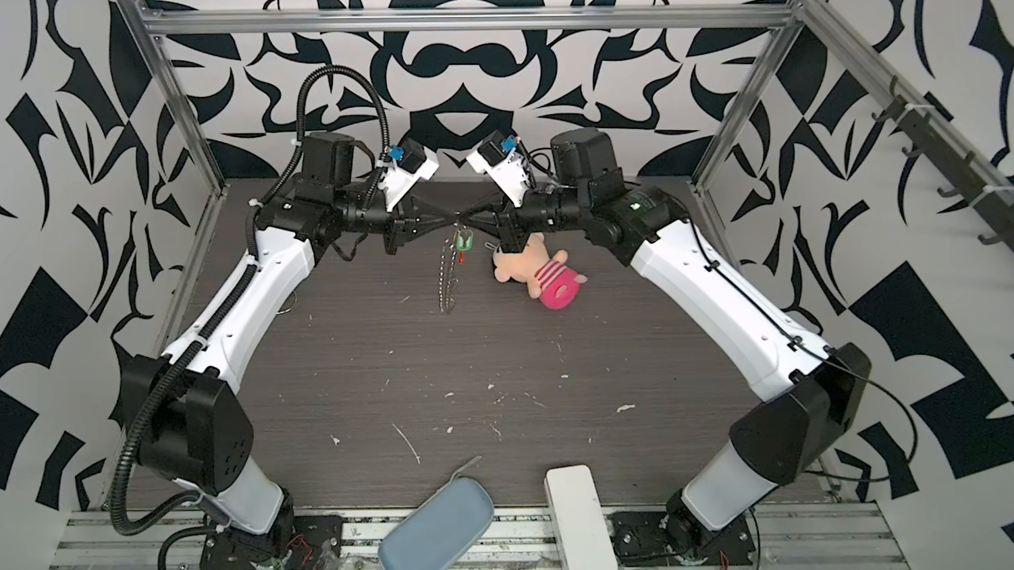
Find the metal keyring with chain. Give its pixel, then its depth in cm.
(447, 256), 79.1 cm
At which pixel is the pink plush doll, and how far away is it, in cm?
(549, 280), 98.7 cm
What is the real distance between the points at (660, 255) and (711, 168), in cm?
85.9
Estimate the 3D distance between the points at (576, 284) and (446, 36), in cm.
55.0
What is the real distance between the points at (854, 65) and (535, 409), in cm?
75.1
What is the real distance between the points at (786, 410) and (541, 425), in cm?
49.3
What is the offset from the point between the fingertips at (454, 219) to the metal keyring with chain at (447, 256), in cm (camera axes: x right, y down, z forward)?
-0.8, 5.6, 5.9
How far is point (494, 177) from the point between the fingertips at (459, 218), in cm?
10.8
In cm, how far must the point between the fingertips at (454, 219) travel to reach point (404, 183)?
10.9
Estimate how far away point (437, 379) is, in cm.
92.5
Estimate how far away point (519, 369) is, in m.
0.938
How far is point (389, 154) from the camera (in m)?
0.635
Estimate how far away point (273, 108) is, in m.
1.130
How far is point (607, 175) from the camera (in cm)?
58.4
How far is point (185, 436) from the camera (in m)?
0.442
